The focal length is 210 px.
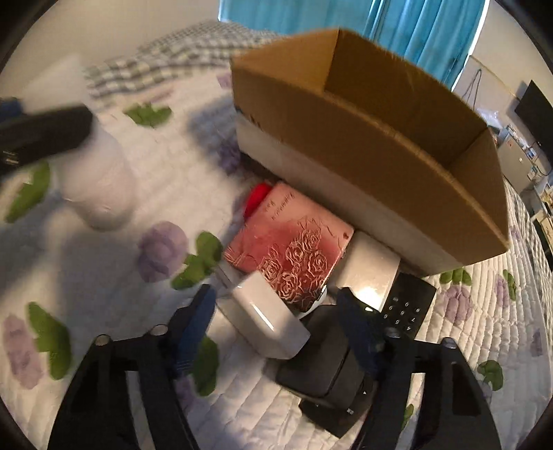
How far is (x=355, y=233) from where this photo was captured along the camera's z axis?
0.520 ft

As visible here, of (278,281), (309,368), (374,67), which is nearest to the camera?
(309,368)

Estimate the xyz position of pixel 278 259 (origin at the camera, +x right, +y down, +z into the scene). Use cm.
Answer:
(0.1, 1.6, 13.1)

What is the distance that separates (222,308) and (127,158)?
0.124m

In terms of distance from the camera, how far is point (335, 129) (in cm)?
9.9

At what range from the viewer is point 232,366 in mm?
115

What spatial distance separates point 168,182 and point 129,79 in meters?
0.116

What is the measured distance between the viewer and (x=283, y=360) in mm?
122

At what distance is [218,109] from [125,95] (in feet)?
0.327

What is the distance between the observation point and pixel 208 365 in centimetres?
11.0

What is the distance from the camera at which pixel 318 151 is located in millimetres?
117

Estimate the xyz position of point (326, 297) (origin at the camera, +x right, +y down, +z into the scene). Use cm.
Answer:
(3.7, 4.8, 15.2)

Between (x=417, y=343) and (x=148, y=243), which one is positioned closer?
(x=417, y=343)

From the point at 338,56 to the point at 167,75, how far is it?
0.645 feet

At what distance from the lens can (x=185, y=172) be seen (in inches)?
6.50

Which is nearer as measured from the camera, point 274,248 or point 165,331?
point 165,331

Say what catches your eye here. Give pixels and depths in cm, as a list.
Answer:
- red cap [258, 197]: 15.7 cm
- pink rose-embossed box [294, 239]: 13.6 cm
- white square box [372, 268]: 14.8 cm
- black remote [406, 305]: 14.4 cm
- black box [325, 367]: 9.8 cm
- small white block [268, 320]: 10.2 cm

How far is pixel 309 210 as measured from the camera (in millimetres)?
143
